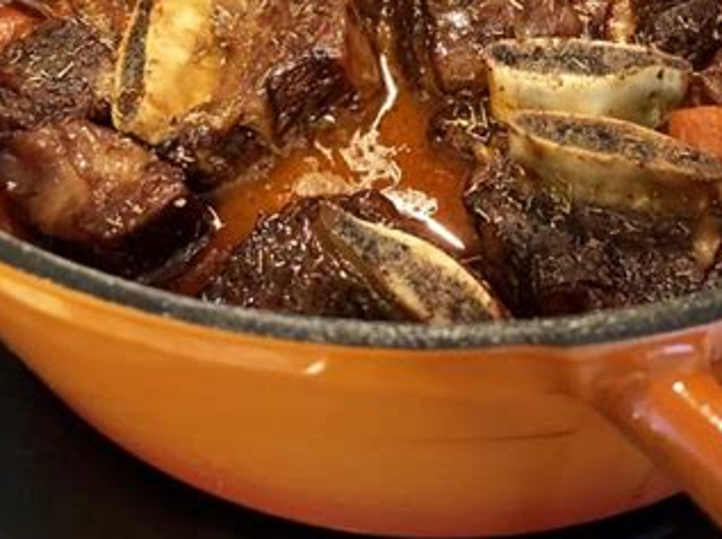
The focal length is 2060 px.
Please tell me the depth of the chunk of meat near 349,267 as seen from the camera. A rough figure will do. About 0.49 m.
